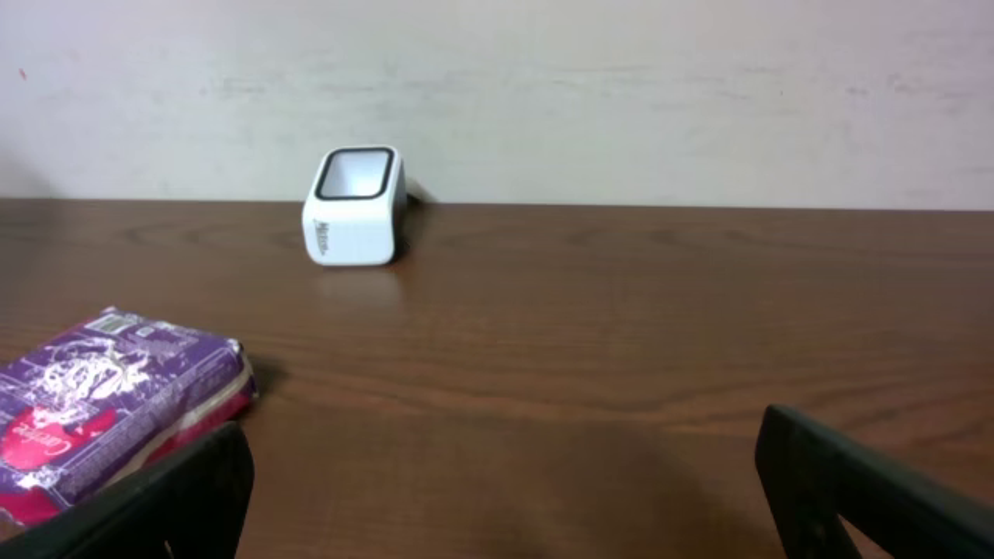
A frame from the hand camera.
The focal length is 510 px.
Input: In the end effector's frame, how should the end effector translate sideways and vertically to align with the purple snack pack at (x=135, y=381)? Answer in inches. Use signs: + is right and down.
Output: -7.9, 3.9
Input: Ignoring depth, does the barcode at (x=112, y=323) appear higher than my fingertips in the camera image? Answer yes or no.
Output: yes
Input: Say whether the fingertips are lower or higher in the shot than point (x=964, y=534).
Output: higher
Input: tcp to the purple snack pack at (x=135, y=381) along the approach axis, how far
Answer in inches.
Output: 6.2
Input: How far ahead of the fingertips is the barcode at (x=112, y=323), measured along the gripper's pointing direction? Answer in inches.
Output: 8.5
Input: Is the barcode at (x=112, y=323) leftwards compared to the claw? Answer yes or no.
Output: yes
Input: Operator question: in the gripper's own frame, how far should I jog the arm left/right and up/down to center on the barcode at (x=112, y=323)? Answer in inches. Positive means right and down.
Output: -10.1, 3.8
